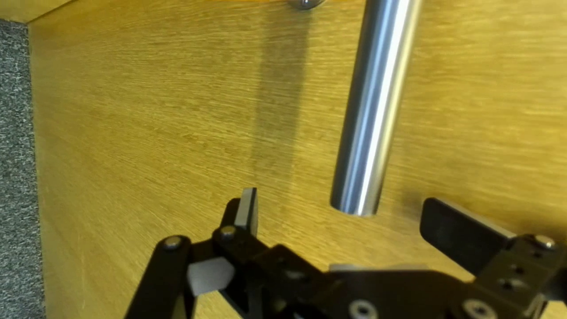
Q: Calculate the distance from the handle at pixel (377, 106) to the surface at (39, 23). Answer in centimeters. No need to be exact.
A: The real-world distance between the handle at pixel (377, 106) and the surface at (39, 23) is approximately 87 cm.
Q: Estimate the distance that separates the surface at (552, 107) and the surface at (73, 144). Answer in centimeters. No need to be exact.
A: The 3D distance between the surface at (552, 107) and the surface at (73, 144) comes to 67 cm.
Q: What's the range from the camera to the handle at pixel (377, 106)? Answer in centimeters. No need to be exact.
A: In this image, the depth of the handle at pixel (377, 106) is roughly 10 cm.
